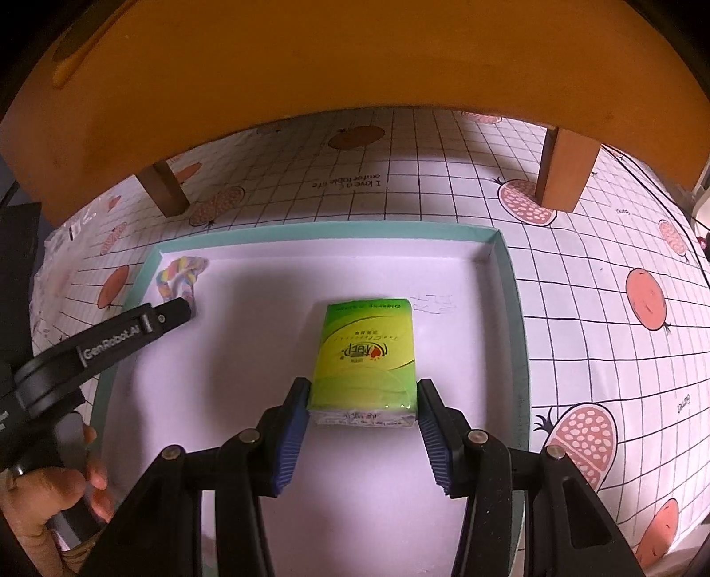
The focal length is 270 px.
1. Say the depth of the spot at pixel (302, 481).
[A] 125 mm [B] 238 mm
[A]
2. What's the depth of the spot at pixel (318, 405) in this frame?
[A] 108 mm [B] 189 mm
[A]
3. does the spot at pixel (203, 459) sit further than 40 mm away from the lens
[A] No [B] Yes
[B]
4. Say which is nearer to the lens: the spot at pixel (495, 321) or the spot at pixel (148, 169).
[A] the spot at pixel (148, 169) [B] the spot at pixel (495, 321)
[B]
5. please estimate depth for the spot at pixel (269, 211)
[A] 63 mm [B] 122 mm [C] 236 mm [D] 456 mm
[C]
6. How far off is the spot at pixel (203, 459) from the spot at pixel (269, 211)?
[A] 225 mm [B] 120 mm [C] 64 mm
[A]
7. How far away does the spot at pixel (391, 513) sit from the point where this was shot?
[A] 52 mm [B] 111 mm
[B]
